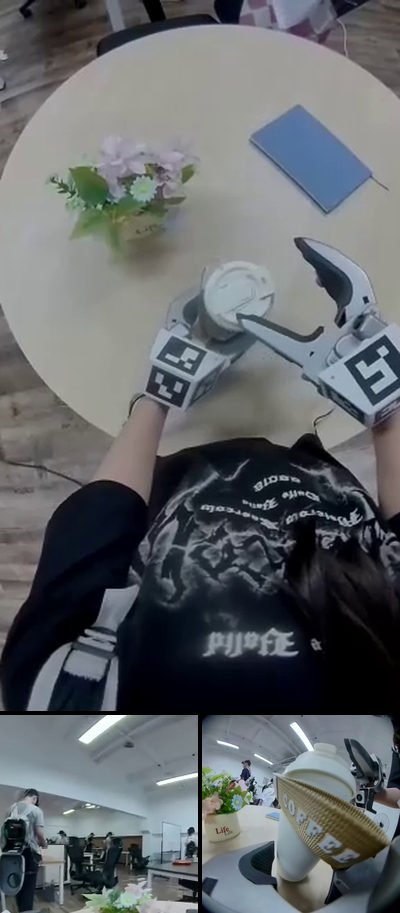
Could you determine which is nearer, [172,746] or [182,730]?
[182,730]

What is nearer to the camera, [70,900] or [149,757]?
[70,900]

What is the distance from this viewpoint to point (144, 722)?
2703 mm

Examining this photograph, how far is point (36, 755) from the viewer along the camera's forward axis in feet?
10.74

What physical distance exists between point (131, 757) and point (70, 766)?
167.2 cm

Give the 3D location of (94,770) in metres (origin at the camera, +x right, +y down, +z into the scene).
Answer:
(-0.134, -1.279, 4.256)

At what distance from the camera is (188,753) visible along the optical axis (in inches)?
126.32

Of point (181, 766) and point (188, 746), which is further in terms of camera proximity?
point (181, 766)

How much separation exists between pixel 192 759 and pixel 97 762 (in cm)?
264.1

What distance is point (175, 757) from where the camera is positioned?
3.47m

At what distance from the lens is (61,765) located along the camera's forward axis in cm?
367.0

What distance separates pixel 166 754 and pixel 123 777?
174.1cm

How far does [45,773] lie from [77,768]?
92.6cm

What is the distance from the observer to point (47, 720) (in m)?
2.92

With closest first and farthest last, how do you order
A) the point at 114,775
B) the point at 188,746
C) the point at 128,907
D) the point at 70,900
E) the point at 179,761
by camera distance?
1. the point at 128,907
2. the point at 70,900
3. the point at 188,746
4. the point at 179,761
5. the point at 114,775

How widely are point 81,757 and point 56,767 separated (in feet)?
2.72

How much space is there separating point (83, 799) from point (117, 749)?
156.6 centimetres

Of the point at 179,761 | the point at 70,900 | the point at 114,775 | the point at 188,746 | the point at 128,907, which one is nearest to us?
the point at 128,907

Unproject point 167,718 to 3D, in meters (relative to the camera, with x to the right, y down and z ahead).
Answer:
(1.282, -1.953, 2.452)

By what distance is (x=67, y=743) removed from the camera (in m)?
3.62

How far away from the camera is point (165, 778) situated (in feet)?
14.27

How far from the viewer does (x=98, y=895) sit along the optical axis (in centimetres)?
34.0

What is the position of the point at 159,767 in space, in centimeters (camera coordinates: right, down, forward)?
(178.0, -144.9, 403.2)
